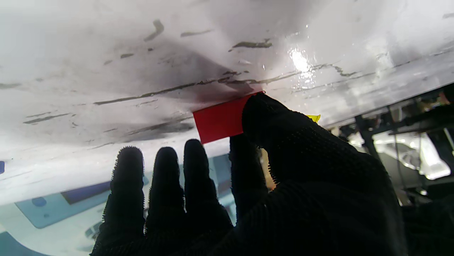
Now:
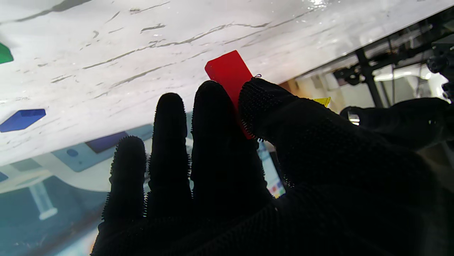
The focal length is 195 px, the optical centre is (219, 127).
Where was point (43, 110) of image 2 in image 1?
[2, 163]
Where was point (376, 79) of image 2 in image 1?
[376, 142]
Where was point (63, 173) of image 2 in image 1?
[20, 230]
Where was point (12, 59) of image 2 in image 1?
out of view
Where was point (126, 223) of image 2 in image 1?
on the gripper
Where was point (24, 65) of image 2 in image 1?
out of view
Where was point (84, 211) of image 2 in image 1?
out of view
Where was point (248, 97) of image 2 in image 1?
on the gripper
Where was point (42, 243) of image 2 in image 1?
out of view
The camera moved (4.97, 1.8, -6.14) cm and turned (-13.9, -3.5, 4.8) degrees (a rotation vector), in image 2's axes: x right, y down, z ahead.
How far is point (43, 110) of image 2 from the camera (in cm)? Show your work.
Same point in image 1: (2, 163)
Lens distortion: too large to triangulate
Estimated depth ≈ 16.8 cm
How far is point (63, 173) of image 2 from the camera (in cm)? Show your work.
Same point in image 1: (20, 230)
Lens distortion: too large to triangulate
Estimated depth ≈ 53.4 cm
